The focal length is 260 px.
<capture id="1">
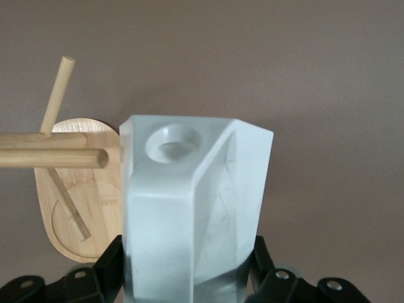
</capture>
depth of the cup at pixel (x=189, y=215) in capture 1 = 9.1 centimeters
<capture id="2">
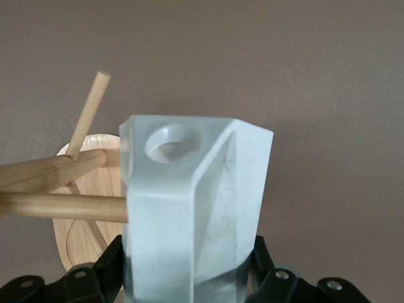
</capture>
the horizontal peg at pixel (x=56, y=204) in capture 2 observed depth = 10.3 centimeters
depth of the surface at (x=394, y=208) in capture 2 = 44.9 centimeters
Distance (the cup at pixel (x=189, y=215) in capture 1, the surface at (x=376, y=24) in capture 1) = 54.3 centimeters
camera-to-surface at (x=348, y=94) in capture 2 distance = 42.1 centimeters
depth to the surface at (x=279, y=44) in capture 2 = 39.5 centimeters
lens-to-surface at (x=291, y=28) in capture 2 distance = 39.8 centimeters
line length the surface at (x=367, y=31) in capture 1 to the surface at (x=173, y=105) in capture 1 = 36.9 centimeters
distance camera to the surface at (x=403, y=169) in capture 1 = 49.5 centimeters
